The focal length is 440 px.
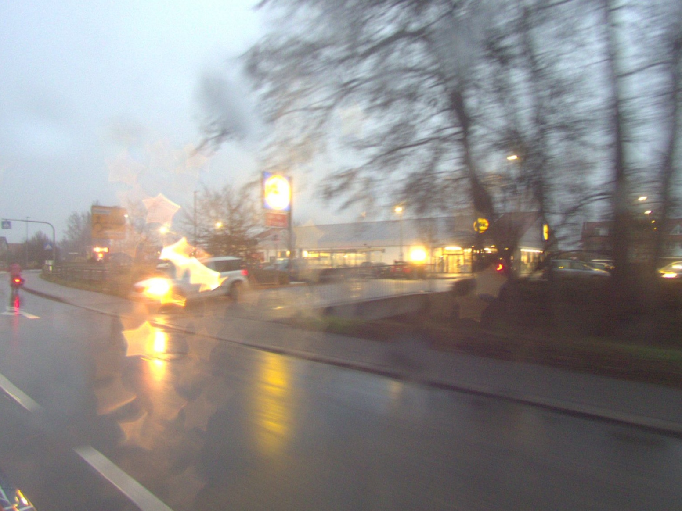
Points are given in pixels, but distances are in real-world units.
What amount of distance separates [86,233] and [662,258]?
21.3m

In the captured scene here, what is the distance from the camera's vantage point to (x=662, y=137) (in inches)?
280

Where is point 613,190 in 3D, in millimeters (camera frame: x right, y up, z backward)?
(5355, 1243, -8689)

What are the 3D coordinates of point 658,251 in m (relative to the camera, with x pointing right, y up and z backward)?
(5.30, 0.07, -7.41)

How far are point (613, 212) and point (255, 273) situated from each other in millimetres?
19273

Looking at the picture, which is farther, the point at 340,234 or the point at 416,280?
the point at 416,280

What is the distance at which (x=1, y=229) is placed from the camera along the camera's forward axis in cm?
4718

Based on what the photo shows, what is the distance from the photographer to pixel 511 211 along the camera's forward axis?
10.3 meters

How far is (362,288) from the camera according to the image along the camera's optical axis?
1312cm

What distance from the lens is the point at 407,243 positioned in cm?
5388

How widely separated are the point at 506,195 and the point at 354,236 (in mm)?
4020

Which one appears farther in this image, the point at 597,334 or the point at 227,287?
the point at 227,287

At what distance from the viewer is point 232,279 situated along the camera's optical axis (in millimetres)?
16303

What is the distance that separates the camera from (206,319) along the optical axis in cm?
1255

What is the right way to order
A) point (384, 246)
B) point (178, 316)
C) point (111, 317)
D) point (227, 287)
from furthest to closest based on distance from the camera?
point (384, 246)
point (227, 287)
point (178, 316)
point (111, 317)

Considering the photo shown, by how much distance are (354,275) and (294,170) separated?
345 cm

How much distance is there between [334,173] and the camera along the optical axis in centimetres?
1338

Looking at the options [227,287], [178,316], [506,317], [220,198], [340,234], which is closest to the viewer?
[506,317]

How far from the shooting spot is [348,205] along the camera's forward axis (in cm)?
1358

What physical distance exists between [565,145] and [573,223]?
1.45m

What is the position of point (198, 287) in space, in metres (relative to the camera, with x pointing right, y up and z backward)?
(-4.96, -1.08, -15.14)

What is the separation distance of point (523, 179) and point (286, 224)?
17530mm

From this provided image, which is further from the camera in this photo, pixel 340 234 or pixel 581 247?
pixel 340 234
